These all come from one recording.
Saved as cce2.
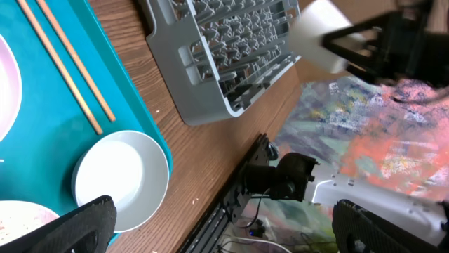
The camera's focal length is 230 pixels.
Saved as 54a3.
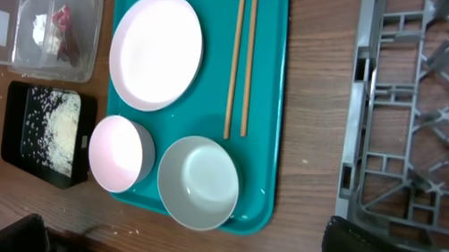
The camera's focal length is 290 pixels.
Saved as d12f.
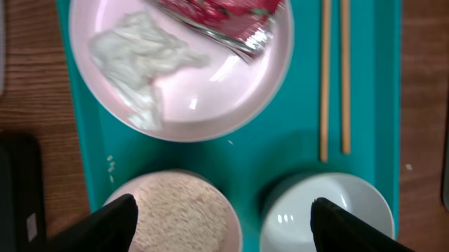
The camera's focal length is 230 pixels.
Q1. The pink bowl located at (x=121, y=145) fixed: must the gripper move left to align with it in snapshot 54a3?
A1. yes

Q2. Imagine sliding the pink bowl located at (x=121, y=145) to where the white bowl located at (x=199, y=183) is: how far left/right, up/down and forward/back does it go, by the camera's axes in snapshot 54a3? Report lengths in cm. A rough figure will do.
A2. right by 13 cm; down by 5 cm; back by 8 cm

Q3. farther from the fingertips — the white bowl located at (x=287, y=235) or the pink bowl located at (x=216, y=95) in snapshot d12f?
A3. the white bowl

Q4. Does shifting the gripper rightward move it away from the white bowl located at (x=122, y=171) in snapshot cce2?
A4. yes

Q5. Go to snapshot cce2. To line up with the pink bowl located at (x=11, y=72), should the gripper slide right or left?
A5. left

